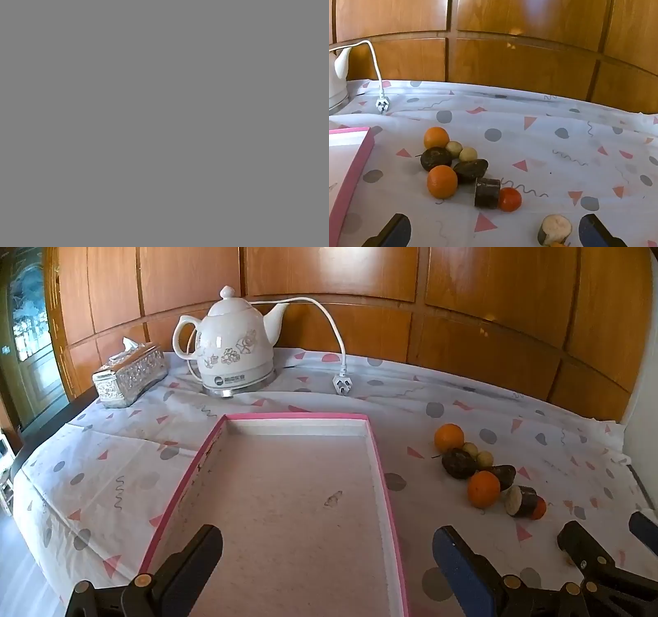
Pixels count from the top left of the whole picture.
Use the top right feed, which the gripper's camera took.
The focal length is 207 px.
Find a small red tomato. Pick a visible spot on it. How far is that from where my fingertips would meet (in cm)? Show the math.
Where the fingertips would meet: pixel (496, 209), depth ≈ 12.9 cm
Small red tomato: pixel (510, 199), depth ≈ 23.1 cm
Forward = object depth - fingertip depth = 23.1 - 12.9 = 10.2 cm
Right of the fingertips ≈ 1.7 cm
Down from the fingertips ≈ 1.7 cm
Straight-line distance = sqrt(forward^2 + right^2 + down^2) = sqrt(10.2^2 + 1.7^2 + 1.7^2) = 10.5 cm
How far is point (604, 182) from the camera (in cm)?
29.7
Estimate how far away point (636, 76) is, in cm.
45.8
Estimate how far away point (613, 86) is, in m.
0.48
